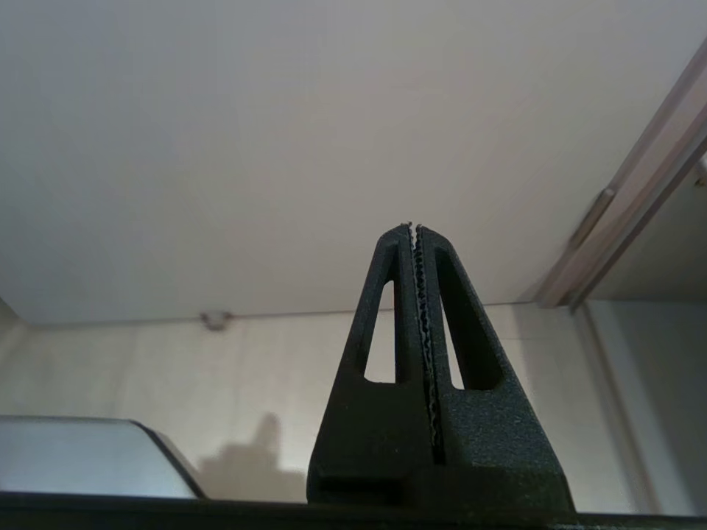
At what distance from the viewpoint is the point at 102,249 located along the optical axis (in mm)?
695

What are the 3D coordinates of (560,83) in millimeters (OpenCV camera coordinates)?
(232, -204, 527)

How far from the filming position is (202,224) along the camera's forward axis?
66.6 centimetres

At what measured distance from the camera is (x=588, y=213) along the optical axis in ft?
2.385

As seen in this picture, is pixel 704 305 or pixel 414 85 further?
pixel 704 305

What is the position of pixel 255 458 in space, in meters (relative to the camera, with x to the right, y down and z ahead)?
(-0.149, 0.296, 0.727)

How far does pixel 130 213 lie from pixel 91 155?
0.317ft

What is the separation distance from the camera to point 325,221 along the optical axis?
0.684 metres

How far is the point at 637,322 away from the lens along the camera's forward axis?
3.000 feet

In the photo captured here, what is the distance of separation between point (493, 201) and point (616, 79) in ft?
0.708

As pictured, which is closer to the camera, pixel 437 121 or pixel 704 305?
pixel 437 121

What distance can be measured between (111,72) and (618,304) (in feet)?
3.051

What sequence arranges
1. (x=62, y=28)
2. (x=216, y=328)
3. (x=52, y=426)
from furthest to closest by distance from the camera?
(x=216, y=328) → (x=52, y=426) → (x=62, y=28)

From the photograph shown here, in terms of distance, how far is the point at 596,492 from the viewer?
30.76 inches

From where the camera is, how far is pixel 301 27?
45.8cm

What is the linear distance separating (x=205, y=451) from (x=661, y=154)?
0.778m

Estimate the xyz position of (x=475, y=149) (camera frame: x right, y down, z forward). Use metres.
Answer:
(0.153, -0.146, 0.596)

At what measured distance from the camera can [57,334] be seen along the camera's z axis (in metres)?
0.838

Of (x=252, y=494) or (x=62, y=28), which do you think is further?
(x=252, y=494)

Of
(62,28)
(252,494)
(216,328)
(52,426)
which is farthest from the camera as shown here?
(216,328)

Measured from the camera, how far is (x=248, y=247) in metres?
0.716

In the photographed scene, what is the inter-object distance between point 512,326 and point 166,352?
24.88 inches

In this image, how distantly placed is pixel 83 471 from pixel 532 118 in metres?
0.636
